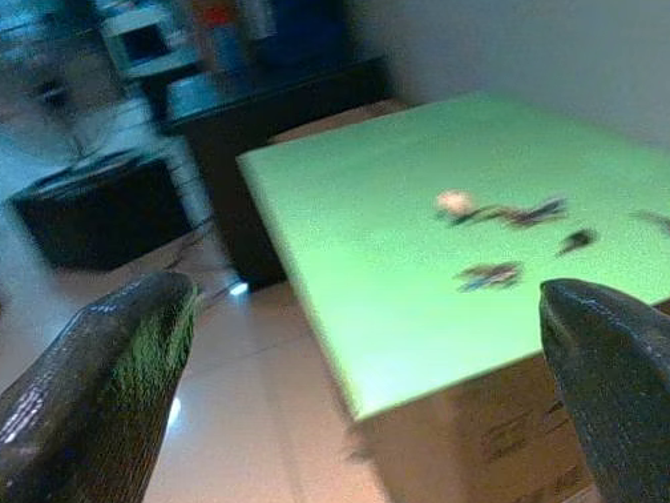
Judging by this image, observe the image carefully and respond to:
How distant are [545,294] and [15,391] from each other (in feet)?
0.282

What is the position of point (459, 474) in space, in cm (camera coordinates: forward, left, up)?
(55.4, -12.7, -22.8)

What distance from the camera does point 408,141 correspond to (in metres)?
0.834

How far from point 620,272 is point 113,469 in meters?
0.509

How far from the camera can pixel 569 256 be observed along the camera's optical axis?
0.521 metres

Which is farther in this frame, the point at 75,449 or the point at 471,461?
the point at 471,461

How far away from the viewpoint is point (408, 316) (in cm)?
49.0

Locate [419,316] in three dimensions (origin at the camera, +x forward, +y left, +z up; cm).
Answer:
(48.8, -7.5, -5.8)

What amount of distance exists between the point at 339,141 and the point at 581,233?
442mm

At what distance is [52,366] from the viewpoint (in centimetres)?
6.6

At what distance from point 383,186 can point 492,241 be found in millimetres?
198

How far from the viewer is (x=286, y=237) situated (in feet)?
2.120

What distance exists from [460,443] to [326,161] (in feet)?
1.506

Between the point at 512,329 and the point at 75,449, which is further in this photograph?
the point at 512,329

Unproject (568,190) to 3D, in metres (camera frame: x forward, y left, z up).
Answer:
(0.624, -0.267, 0.069)

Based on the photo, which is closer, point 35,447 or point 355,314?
point 35,447

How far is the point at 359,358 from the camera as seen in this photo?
0.457m

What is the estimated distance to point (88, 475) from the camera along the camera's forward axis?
0.063m

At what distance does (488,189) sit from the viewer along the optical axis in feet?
2.156

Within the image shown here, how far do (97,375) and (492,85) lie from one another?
3.199ft

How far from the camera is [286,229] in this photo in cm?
66.2

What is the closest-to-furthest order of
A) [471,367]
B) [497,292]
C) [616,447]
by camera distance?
[616,447] → [471,367] → [497,292]

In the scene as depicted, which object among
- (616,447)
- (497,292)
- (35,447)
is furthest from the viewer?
(497,292)
